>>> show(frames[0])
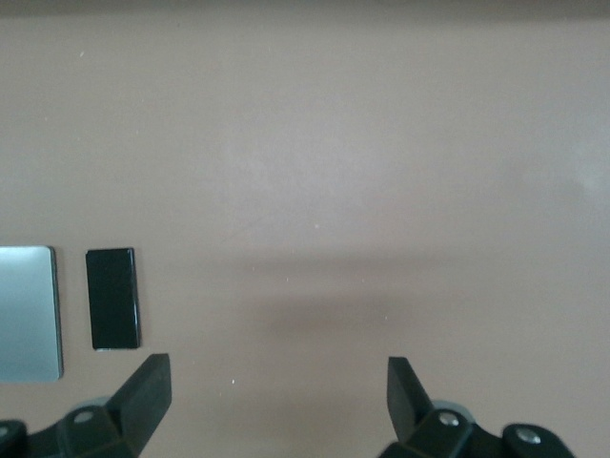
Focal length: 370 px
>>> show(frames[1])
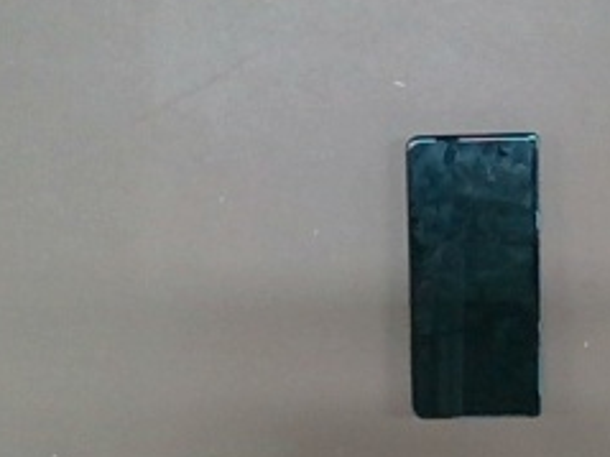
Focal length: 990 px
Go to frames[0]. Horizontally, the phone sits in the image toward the left.
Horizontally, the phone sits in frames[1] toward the right.
